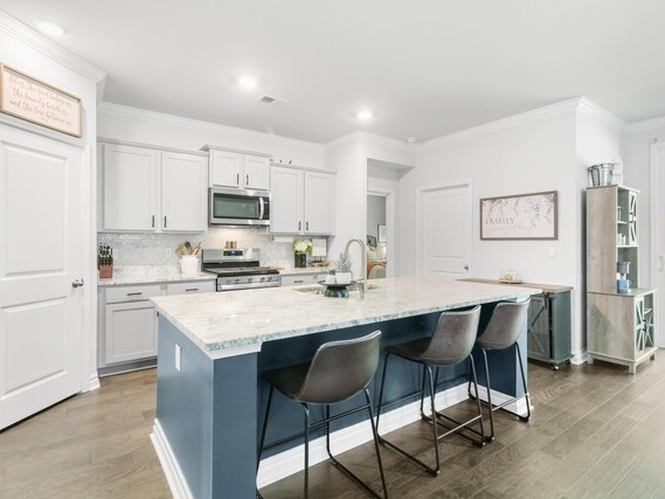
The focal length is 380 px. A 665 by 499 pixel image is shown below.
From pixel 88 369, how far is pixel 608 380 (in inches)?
181

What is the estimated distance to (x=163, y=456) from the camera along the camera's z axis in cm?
213

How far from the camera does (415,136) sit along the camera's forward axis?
517cm

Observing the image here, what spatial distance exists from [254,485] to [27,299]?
85.7 inches

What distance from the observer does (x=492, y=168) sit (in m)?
4.70

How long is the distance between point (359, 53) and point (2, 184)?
2.67 m

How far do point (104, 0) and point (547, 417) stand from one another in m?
4.03

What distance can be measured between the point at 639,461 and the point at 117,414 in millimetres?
3366

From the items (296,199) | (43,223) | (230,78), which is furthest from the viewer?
(296,199)

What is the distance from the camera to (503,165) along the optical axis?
15.1 feet

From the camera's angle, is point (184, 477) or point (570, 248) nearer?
point (184, 477)

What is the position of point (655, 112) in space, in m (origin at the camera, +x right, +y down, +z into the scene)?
(3.64, -1.55, 4.38)

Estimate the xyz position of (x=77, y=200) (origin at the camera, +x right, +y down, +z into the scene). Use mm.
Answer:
(-2033, -392, 2937)

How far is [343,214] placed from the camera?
5.28 m

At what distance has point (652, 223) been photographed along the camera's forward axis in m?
4.57

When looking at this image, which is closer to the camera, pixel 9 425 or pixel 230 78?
pixel 9 425

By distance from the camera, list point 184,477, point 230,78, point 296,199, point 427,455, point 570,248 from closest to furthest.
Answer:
point 184,477, point 427,455, point 230,78, point 570,248, point 296,199

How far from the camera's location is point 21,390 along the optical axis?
2.53 metres

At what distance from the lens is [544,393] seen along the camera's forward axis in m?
3.22

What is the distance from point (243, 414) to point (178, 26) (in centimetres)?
252

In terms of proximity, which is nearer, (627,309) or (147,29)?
(147,29)

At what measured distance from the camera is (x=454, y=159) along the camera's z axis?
5.16m

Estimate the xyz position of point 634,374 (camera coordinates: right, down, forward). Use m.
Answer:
(2.87, 1.19, 3.69)
